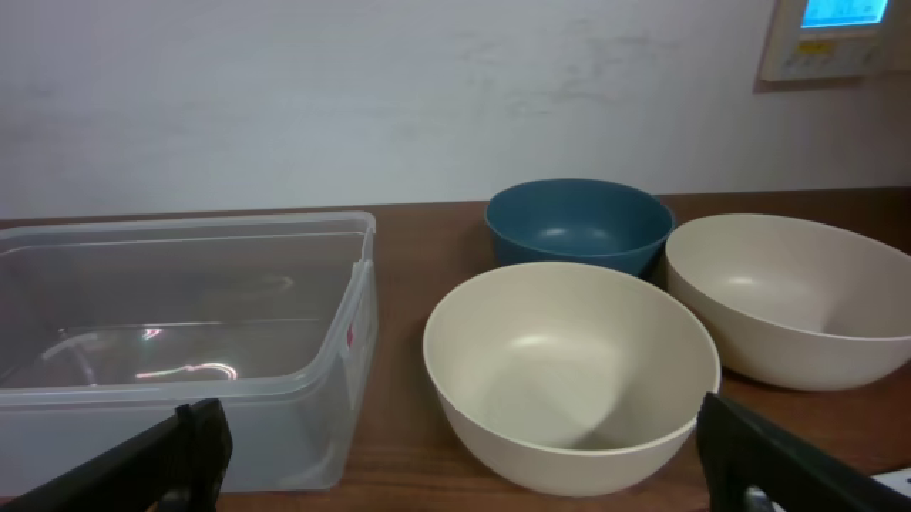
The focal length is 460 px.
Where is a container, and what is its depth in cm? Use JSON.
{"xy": [574, 367], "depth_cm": 33.9}
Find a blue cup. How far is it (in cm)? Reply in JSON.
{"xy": [584, 221], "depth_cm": 50.4}
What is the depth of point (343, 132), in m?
0.595
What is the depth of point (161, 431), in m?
0.076
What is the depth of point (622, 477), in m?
0.222
